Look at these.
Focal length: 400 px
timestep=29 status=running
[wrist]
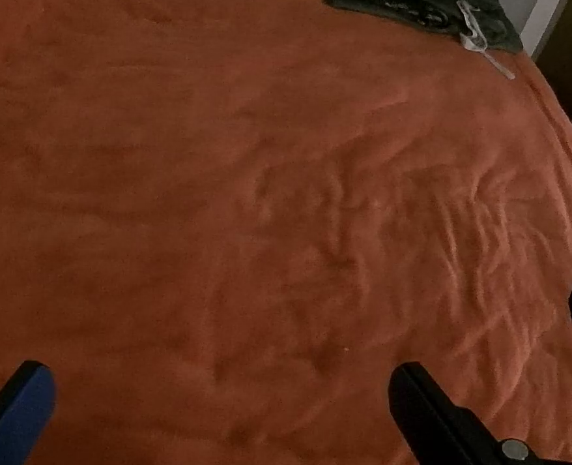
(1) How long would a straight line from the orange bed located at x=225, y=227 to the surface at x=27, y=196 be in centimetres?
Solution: 25.2
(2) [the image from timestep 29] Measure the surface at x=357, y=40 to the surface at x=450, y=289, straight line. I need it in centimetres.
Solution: 51.1
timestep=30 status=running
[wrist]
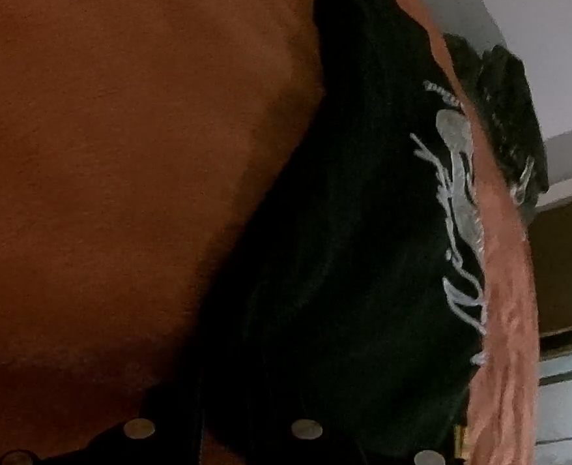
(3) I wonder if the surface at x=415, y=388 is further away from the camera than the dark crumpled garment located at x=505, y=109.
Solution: Nope.
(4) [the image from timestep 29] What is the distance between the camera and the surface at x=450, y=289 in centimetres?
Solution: 45.5
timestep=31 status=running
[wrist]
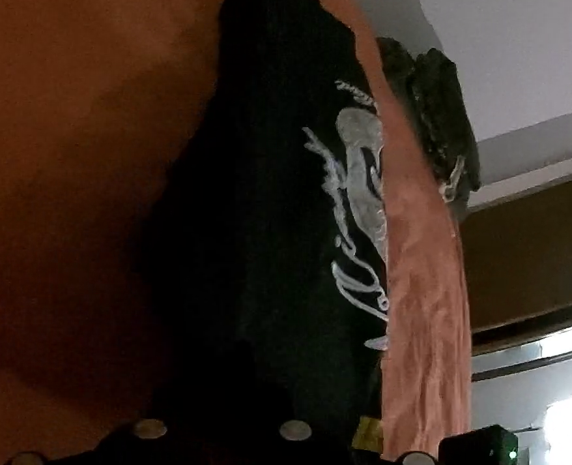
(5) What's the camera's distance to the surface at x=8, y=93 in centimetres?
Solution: 12.5
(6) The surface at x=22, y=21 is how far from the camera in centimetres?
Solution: 13.5
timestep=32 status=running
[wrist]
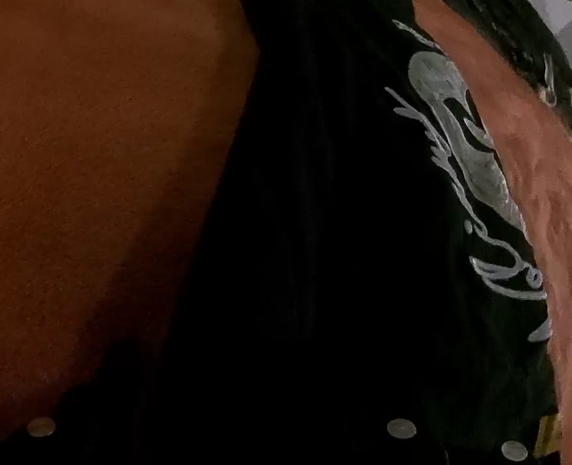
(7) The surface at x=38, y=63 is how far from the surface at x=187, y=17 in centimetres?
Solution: 9.1
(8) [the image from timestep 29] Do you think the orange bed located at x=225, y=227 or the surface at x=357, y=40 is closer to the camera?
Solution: orange bed located at x=225, y=227
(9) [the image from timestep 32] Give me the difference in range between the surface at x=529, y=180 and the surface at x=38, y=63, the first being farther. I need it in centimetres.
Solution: 28.6
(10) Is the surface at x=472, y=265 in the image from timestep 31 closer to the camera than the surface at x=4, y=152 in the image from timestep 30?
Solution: Nope.
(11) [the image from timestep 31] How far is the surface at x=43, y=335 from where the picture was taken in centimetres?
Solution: 12.3
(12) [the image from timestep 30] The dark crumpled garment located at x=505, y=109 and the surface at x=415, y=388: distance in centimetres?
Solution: 91.2
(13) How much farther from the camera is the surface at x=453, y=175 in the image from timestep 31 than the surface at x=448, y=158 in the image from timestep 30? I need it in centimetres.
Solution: 70.7
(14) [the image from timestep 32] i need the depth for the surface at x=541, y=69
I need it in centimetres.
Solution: 77.2
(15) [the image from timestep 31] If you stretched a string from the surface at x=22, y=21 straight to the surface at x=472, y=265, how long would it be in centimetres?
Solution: 169.9
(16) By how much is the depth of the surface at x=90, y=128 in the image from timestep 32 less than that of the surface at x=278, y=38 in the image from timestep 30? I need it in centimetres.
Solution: 8.9
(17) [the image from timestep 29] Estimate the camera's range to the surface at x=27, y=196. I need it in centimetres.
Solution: 41.7
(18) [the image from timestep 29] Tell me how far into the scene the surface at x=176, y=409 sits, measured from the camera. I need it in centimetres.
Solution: 33.1
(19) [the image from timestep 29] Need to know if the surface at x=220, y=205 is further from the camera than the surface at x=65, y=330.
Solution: Yep.
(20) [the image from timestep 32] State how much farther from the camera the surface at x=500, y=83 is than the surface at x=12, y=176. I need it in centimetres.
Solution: 47.2
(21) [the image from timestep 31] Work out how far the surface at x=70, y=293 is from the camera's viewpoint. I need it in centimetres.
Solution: 13.6
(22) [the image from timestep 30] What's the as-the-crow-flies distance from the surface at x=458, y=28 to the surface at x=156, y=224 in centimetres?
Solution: 126.4
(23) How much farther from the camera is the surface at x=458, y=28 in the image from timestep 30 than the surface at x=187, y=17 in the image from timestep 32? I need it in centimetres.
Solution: 86.0
